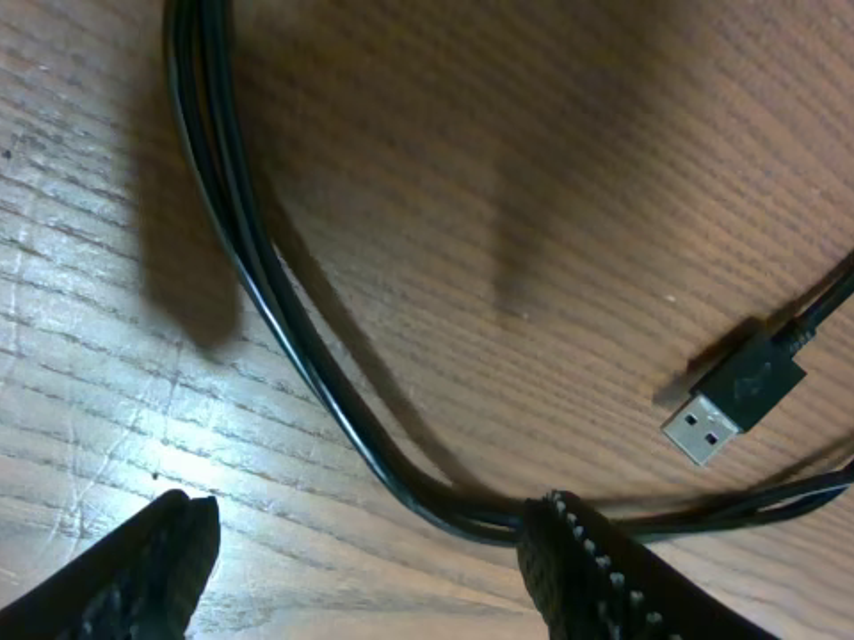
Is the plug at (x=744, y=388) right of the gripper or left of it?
Right.
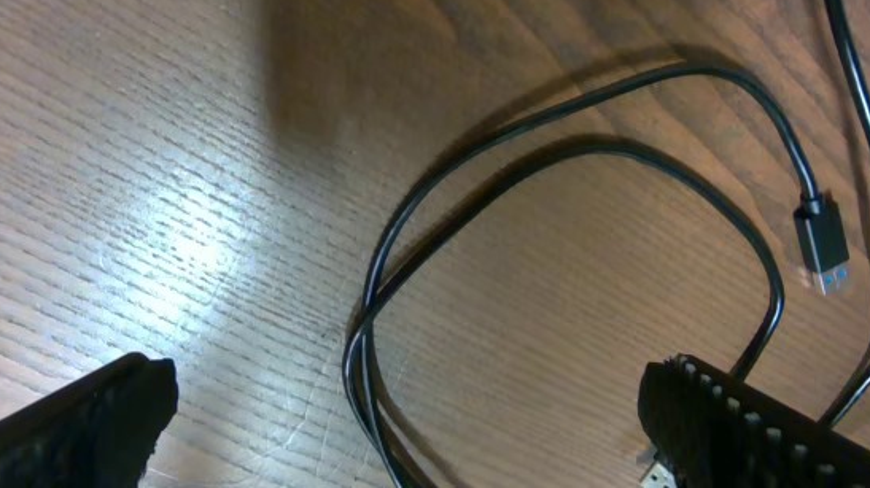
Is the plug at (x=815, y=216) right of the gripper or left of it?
Right.
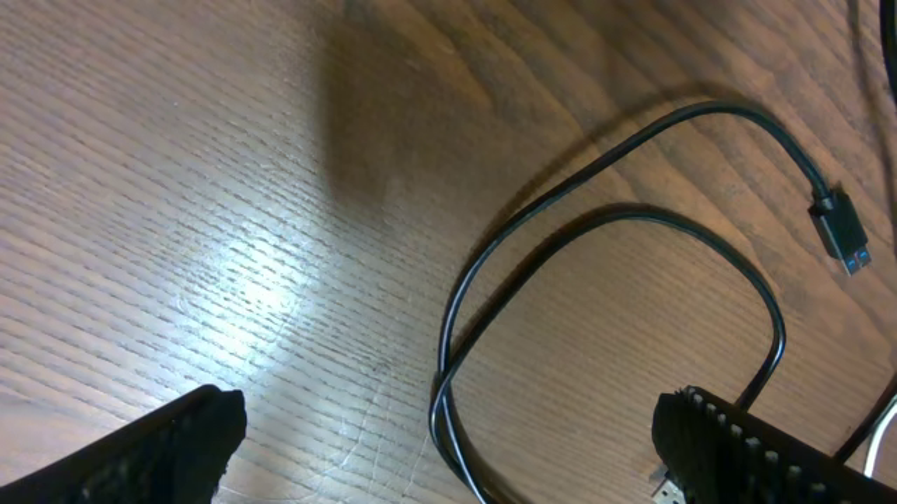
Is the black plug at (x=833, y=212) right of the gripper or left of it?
Right.
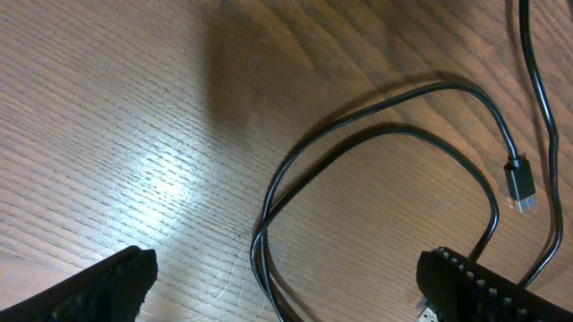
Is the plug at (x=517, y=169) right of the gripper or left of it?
Right.
